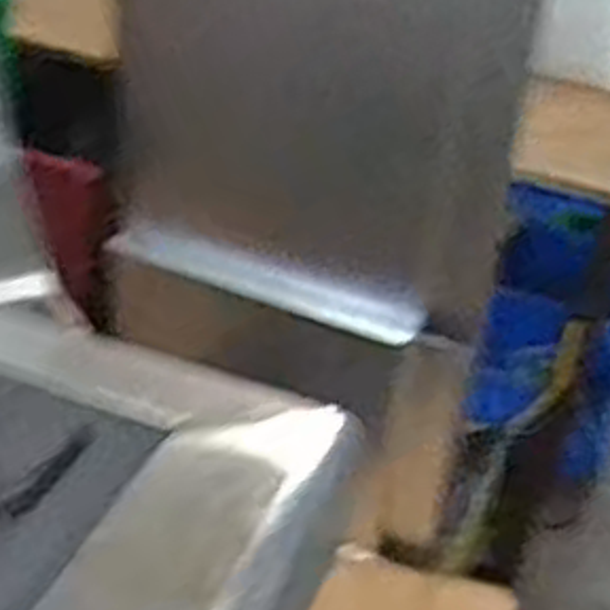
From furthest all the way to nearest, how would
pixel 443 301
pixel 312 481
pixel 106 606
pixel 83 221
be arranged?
pixel 83 221 → pixel 443 301 → pixel 312 481 → pixel 106 606

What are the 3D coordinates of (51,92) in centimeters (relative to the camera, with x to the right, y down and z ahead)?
(-37.5, -31.6, 188.6)

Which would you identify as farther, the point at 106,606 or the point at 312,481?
the point at 312,481

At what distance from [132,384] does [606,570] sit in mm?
1816

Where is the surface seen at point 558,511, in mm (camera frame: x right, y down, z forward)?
(411, 337, 2167)

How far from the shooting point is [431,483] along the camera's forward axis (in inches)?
46.96

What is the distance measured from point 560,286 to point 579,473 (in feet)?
1.224

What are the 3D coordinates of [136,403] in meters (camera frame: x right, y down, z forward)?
(-0.074, 0.043, 0.563)

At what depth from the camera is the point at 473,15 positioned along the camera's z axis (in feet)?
2.920

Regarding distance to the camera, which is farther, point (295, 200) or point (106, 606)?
point (295, 200)

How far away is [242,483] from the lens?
522 millimetres

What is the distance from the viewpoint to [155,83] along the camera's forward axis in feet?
3.304

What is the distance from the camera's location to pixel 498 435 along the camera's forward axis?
2057 millimetres

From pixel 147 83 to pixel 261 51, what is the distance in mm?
103

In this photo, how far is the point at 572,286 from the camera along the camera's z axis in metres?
1.993

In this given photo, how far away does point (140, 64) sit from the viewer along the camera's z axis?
3.301 ft

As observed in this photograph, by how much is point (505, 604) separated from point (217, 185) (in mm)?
475

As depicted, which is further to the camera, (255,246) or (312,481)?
(255,246)

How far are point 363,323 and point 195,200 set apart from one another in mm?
171

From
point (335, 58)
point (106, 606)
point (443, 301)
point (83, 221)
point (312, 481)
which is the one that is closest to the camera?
point (106, 606)

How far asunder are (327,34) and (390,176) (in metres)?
0.120

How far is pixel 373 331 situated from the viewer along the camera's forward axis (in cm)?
107.2

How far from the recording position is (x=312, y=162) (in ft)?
3.300
